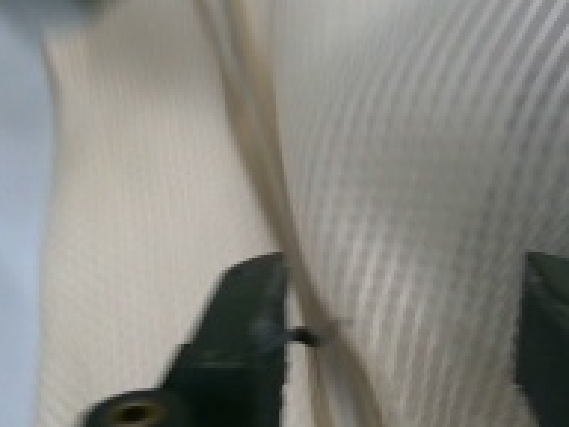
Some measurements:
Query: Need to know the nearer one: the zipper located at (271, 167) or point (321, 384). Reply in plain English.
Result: Point (321, 384) is closer to the camera.
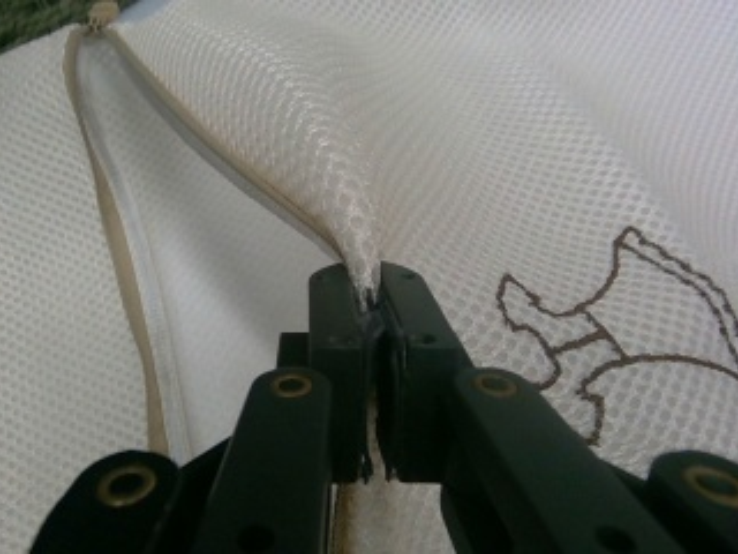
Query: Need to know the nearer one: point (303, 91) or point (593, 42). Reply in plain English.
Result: Point (303, 91) is closer to the camera.
